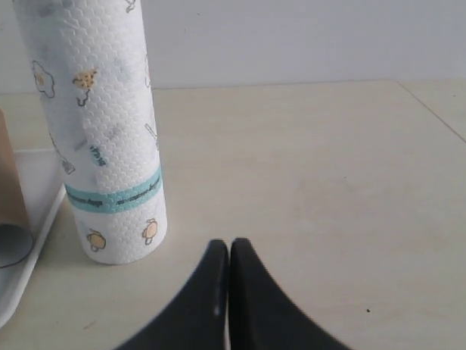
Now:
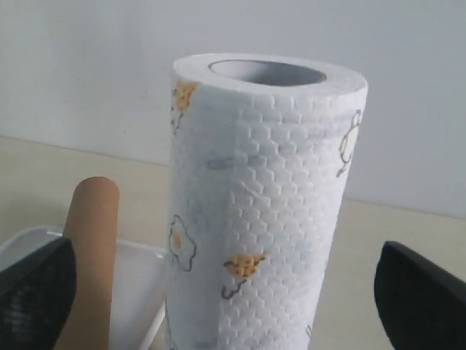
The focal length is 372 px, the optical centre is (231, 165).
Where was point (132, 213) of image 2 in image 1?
[20, 131]
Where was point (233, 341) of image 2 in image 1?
[96, 135]
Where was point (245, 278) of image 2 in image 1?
[88, 88]
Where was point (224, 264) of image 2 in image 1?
[72, 82]
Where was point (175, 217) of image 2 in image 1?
[33, 62]
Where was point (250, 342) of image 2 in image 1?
[107, 133]
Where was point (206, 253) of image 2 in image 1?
[59, 78]
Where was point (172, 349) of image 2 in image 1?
[63, 163]
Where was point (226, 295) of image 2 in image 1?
[81, 104]
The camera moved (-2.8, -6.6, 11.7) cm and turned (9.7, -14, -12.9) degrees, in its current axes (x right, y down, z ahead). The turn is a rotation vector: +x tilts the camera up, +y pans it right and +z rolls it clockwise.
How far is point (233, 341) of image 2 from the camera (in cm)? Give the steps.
Same point in image 1: (96, 135)
Lens distortion: small
Corrected for the turn = (96, 135) rotated by (-9.7, 14, 12.9) degrees = (195, 180)
Shift in y = 180 - 341 = -161 px
Pixels from centre = 180 - 165 = 15 px
Depth = (focal length × move down - pixels from centre × move ahead) / shift = (372 × (-6.6) - 15 × 11.7) / (-161) = (-2455.2 - 175.5) / (-161) = -2630.7 / (-161) = 16.3 cm
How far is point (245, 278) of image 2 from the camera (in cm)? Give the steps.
Same point in image 1: (88, 88)
Lens distortion: small
Corrected for the turn = (88, 88) rotated by (-9.7, 14, 12.9) degrees = (199, 137)
Shift in y = 137 - 278 = -141 px
Pixels from centre = 137 - 165 = -28 px
Depth = (focal length × move down - pixels from centre × move ahead) / shift = (372 × (-6.6) - (-28) × 11.7) / (-141) = (-2455.2 - (-327.6)) / (-141) = -2127.6 / (-141) = 15.1 cm
